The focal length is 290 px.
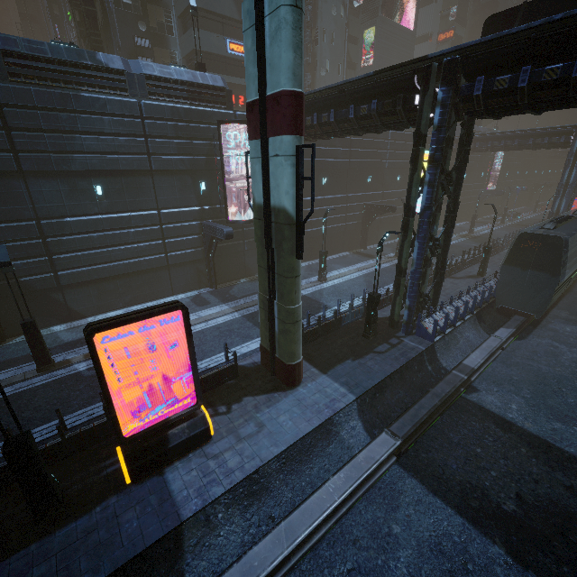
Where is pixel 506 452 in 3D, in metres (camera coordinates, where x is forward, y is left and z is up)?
(10.18, -7.68, -5.77)

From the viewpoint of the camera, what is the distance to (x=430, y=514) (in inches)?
330

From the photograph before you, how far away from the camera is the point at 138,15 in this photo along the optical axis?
23406 millimetres

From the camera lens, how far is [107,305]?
59.8ft

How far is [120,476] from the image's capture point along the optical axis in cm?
841

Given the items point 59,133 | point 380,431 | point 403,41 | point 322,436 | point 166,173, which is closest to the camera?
point 322,436

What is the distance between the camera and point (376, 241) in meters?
34.3

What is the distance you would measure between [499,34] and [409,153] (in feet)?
85.8

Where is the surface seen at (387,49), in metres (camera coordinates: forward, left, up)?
(41.12, -14.07, 34.12)

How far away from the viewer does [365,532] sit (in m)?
7.98

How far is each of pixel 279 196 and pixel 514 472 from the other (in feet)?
38.9

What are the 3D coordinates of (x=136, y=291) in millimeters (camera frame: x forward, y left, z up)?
(19078, 10046, -209)

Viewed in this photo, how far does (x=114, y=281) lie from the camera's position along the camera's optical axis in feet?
59.4

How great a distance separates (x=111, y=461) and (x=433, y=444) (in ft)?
35.5

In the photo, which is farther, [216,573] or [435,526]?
[435,526]

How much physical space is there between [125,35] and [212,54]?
699 cm

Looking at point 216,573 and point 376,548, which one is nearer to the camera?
point 216,573

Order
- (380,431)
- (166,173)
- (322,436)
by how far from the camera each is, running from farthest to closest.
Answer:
(166,173), (380,431), (322,436)

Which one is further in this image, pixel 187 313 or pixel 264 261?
pixel 264 261

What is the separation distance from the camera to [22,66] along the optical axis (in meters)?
13.5

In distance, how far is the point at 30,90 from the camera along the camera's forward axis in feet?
44.0

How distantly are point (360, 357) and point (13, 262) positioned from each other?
1807 centimetres

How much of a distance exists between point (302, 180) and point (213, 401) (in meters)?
8.63
